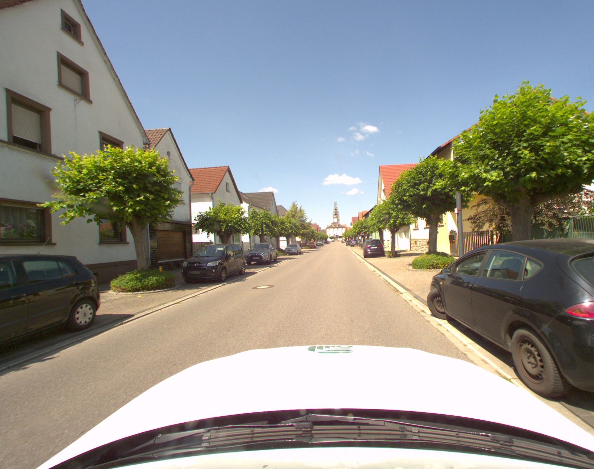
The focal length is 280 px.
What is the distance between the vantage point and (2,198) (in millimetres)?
9603

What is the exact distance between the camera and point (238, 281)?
1230 centimetres

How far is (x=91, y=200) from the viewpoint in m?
9.11

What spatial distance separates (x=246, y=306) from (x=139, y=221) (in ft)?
20.3

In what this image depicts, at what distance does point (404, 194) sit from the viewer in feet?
41.8

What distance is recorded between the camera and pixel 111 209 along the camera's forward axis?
9.68 meters

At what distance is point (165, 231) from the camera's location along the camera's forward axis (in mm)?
18178

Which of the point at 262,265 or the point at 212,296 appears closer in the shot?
the point at 212,296

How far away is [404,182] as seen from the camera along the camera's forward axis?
13.0 metres

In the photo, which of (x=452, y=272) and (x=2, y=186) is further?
(x=2, y=186)

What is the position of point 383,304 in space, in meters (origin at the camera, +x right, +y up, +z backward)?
(2.08, -1.67, -6.39)

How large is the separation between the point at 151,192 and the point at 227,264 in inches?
165

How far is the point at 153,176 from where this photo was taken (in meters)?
10.5

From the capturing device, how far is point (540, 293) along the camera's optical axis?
2.36m

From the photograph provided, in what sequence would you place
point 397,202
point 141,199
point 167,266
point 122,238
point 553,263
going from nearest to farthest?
point 553,263, point 141,199, point 397,202, point 122,238, point 167,266

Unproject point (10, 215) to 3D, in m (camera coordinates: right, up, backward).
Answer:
(-9.50, 0.60, -10.39)

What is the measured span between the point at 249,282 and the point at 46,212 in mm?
7632

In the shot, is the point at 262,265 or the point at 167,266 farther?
the point at 262,265

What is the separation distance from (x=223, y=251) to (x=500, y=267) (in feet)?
37.3

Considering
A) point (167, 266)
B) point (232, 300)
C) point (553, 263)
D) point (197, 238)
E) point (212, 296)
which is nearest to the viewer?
point (553, 263)

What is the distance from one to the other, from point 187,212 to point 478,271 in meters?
19.8

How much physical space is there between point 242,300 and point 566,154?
782cm

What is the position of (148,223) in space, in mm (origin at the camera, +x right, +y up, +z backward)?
(-5544, 384, -11122)
